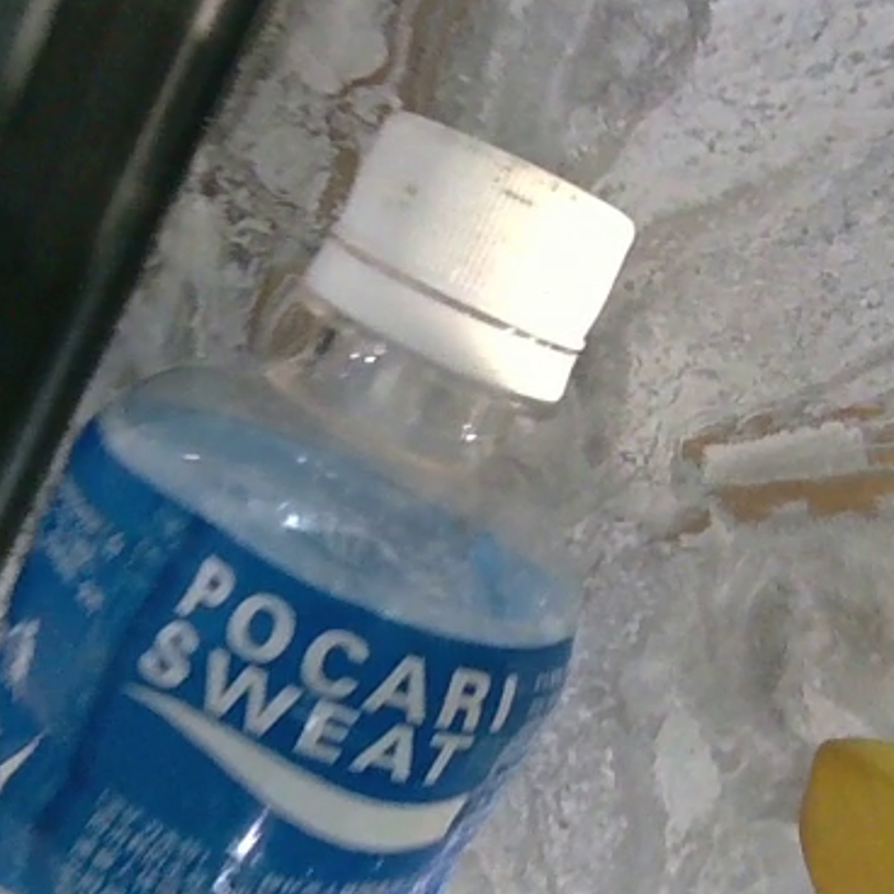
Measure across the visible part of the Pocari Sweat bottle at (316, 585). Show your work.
Real span ≈ 5.7 cm
Opposite edges: (67, 474), (557, 692)
Apparent span = √((557 - 67)² + (692 - 474)²) = 536 px
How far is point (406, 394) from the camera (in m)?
0.115
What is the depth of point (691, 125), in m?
0.124
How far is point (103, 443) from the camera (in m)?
0.099
